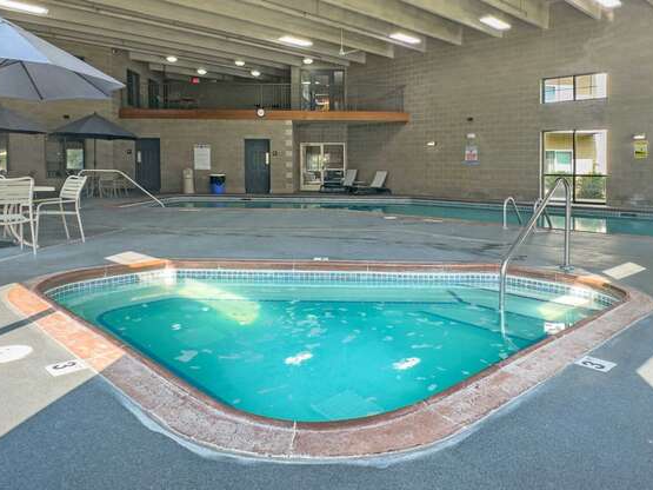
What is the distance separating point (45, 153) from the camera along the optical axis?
650 inches

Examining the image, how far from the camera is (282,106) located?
779 inches

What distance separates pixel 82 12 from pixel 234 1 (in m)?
3.39

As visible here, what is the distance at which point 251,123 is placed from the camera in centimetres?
1773

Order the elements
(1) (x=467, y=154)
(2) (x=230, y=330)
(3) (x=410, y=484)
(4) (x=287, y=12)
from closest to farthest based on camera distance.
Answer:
1. (3) (x=410, y=484)
2. (2) (x=230, y=330)
3. (4) (x=287, y=12)
4. (1) (x=467, y=154)

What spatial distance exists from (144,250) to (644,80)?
11.2 m

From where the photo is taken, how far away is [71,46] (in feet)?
53.5

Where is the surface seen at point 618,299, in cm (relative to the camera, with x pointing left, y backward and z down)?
(-209, -418, 39)

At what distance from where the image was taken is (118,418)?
213cm

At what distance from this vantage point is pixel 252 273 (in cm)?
535

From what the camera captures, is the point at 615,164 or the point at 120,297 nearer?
the point at 120,297

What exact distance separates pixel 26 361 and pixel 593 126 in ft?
44.0

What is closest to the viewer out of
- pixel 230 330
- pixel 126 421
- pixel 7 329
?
pixel 126 421

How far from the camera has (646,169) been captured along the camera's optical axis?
41.2 ft

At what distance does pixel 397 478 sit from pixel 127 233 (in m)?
6.60

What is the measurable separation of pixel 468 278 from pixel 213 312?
226cm

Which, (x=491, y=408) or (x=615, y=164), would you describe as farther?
(x=615, y=164)

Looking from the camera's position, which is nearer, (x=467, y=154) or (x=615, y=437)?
(x=615, y=437)

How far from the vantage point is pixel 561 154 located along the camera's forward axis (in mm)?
14596

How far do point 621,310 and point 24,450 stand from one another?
3316mm

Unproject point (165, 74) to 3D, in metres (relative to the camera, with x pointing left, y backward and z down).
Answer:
(6.07, -22.22, -6.40)

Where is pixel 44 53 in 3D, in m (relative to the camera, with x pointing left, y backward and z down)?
(2.54, -5.33, -1.72)

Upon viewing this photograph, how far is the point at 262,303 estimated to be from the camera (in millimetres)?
4861
